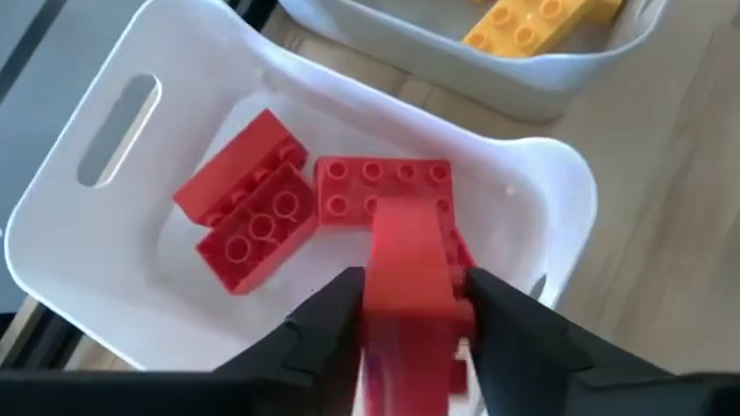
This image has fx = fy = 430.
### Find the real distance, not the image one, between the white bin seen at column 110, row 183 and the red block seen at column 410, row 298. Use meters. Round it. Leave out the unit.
0.19

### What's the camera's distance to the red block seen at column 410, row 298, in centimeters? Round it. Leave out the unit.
9

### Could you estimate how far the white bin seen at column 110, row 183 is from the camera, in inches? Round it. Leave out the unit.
8

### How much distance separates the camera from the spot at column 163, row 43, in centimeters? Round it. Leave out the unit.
20

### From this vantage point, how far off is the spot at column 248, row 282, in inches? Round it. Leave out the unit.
8

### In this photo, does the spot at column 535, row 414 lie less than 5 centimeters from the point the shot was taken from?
no

